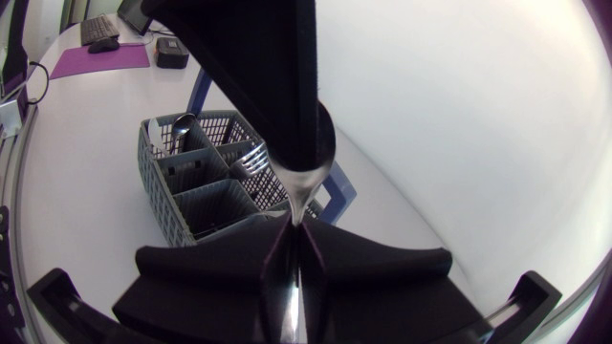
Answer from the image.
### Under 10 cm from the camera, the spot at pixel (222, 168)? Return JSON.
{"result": false}

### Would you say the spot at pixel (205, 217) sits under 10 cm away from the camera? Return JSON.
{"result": false}

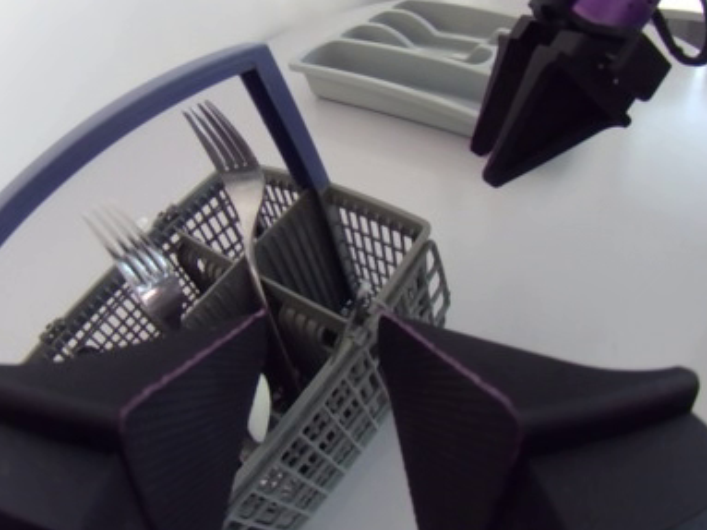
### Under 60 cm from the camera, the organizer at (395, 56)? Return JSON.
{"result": true}

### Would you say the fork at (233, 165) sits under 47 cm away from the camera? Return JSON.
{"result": true}

